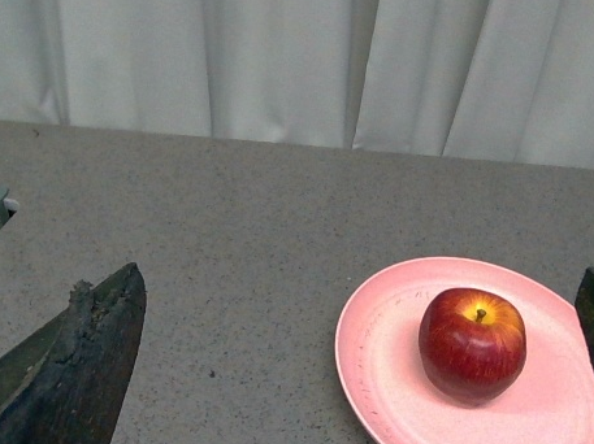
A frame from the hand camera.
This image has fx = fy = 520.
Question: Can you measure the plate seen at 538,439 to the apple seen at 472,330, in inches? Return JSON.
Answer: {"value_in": 3.8}

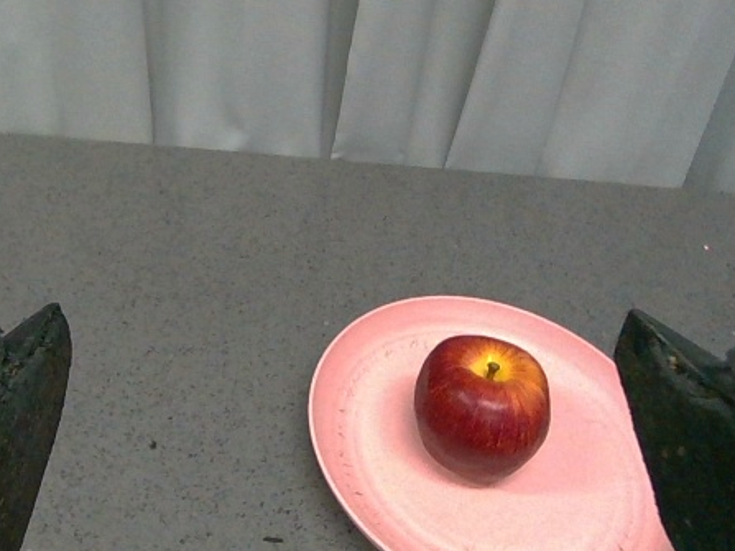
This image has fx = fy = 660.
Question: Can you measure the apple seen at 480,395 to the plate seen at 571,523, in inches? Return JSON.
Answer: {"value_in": 3.8}

